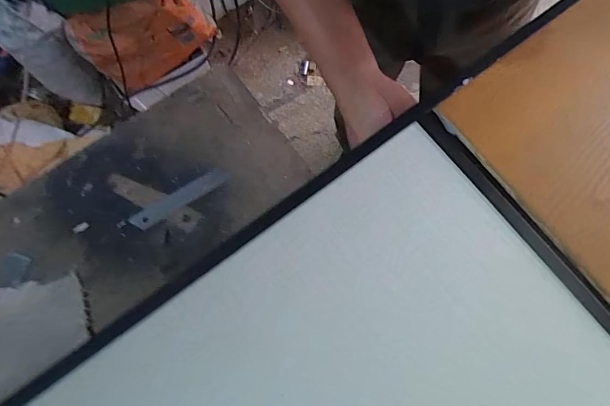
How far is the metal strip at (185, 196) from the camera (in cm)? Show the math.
Edges: (133, 226), (227, 173)
Actual size ≈ 10.7 cm
Size in the image = √((227 − 133)² + (226 − 173)²) = 108 px
Focal length ≈ 370 px
Distance = focal length × actual size / size in the image = 370 × 10.7 / 108 = 36.7 cm
